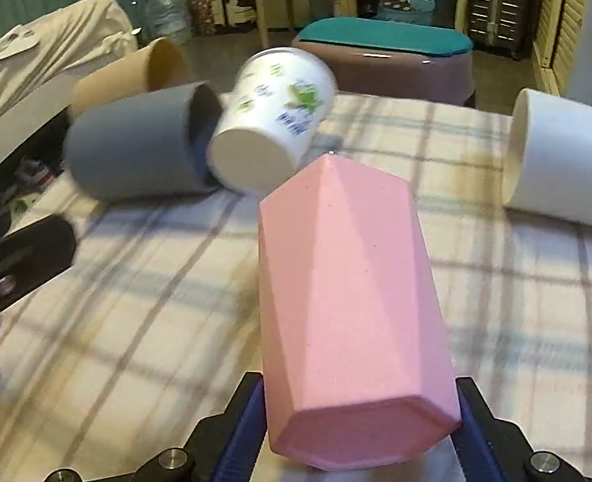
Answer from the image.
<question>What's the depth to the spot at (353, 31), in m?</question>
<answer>Close to 0.657 m.</answer>
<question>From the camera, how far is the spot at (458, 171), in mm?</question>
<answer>About 244 mm.</answer>
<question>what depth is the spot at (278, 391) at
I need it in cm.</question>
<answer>I'd say 9.7 cm.</answer>
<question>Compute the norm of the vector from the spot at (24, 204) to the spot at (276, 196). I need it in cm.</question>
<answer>Somewhere around 149.1 cm.</answer>
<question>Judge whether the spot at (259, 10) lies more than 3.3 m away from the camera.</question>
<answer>No.</answer>
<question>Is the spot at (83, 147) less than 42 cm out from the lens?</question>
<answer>Yes.</answer>
